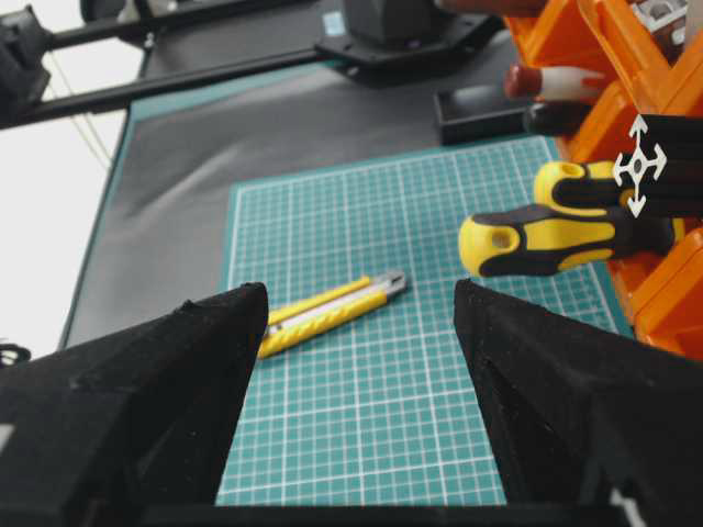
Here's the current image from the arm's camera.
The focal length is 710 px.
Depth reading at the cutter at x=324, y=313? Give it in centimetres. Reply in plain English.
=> About 50.8 centimeters.
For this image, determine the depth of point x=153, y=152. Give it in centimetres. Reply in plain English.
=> Looks like 68.9 centimeters.
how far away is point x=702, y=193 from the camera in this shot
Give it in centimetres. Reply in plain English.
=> Roughly 18.4 centimeters from the viewpoint.
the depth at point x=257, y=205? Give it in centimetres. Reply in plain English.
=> The depth is 61.1 centimeters.
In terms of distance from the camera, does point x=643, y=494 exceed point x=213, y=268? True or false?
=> False.
